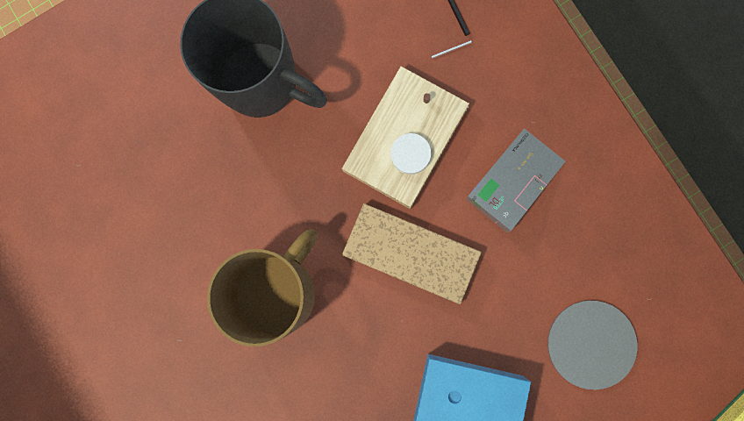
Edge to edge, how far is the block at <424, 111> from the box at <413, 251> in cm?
1.4
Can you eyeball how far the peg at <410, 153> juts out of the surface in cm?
1.0
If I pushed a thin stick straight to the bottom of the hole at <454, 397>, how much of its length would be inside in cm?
0.5
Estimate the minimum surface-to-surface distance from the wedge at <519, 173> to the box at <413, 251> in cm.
3.3
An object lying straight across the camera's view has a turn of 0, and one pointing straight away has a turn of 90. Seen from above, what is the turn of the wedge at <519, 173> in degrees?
50
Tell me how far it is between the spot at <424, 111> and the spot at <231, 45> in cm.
20.8
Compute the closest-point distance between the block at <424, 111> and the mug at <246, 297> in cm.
7.2
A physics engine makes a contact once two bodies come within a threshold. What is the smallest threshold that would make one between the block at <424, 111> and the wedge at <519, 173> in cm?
4.4
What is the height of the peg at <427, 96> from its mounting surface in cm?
1.5
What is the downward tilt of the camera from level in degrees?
84
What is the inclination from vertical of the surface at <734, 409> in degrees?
1
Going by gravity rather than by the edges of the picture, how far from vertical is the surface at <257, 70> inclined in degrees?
90
